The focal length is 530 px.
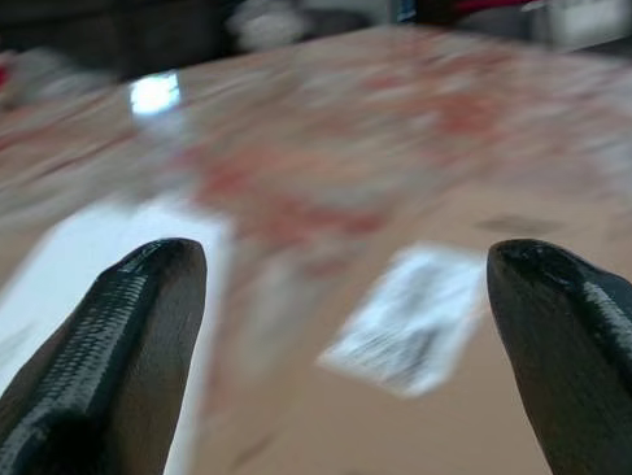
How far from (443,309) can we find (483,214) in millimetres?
101

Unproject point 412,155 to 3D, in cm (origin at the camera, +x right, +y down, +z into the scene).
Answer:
(8.6, -7.4, 47.0)

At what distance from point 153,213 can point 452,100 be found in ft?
1.234

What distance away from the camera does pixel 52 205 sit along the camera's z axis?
46.6 cm

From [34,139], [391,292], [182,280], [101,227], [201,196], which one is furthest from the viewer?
[34,139]

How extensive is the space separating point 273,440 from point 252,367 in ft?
0.171

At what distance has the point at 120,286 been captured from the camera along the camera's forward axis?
75 millimetres

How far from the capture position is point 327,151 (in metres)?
0.500

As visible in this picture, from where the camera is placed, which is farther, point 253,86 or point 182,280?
point 253,86

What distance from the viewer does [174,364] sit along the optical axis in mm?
82

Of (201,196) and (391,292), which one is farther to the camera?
(201,196)

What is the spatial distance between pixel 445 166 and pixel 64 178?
1.218ft

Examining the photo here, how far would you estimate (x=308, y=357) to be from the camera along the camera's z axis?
0.854 feet

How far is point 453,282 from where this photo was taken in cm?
29.5

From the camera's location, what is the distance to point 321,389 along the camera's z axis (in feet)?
0.790

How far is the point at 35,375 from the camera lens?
0.061 m

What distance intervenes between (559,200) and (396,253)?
0.409 ft

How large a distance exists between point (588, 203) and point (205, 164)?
332 millimetres

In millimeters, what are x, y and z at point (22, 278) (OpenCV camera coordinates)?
(-170, 24, 301)

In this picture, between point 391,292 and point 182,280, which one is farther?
point 391,292

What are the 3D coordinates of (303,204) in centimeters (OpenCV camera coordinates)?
(-1.0, -2.6, 41.3)

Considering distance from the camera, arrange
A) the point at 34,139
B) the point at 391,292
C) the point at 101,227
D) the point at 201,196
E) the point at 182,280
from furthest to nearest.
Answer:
the point at 34,139 > the point at 201,196 > the point at 101,227 > the point at 391,292 > the point at 182,280

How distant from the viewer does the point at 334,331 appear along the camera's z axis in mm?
273
